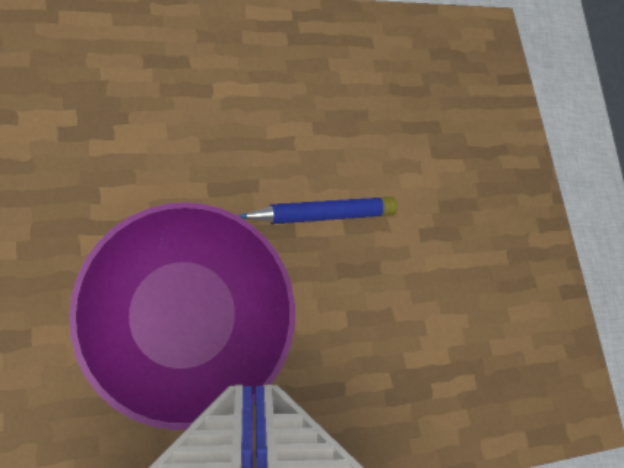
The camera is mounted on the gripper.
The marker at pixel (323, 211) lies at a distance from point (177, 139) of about 10.0 centimeters.
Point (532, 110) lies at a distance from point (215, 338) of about 29.4 centimeters.
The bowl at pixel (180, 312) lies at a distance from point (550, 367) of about 24.6 centimeters.
